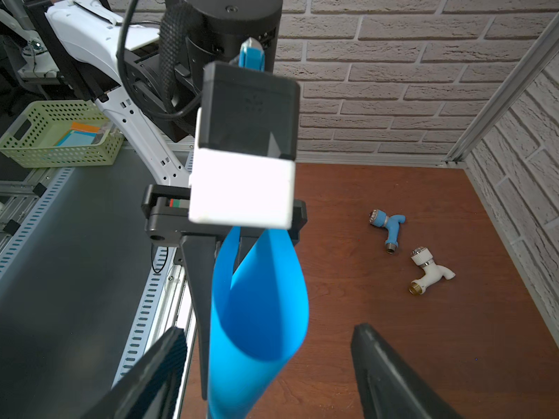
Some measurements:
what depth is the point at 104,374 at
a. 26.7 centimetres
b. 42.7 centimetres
b
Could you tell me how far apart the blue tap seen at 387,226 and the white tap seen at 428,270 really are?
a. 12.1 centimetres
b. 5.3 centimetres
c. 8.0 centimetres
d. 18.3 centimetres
a
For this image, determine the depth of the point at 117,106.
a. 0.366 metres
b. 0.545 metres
a
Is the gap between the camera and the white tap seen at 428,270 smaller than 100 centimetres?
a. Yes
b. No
a
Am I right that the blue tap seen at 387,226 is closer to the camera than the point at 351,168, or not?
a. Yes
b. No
a
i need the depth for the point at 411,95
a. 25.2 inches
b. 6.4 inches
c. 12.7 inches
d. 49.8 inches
a
